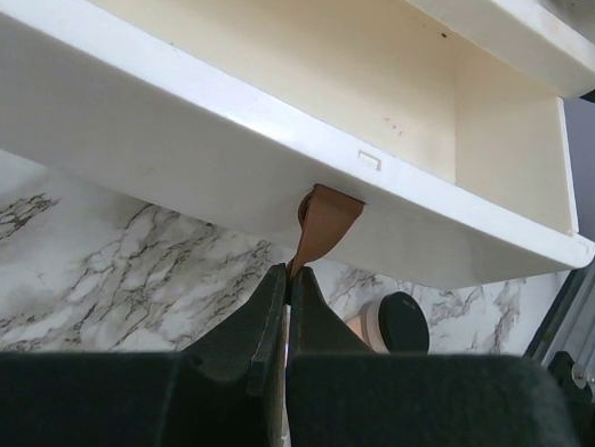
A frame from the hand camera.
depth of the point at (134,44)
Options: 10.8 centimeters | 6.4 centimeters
10.8 centimeters

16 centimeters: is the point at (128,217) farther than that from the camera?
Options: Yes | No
Yes

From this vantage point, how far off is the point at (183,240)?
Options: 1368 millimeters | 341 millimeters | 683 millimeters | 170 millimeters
341 millimeters

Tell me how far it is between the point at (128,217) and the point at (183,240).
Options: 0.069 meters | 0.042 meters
0.042 meters

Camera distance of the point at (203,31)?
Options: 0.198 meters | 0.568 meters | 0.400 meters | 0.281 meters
0.198 meters

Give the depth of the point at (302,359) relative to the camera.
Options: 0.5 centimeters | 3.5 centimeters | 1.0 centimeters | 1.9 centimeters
3.5 centimeters

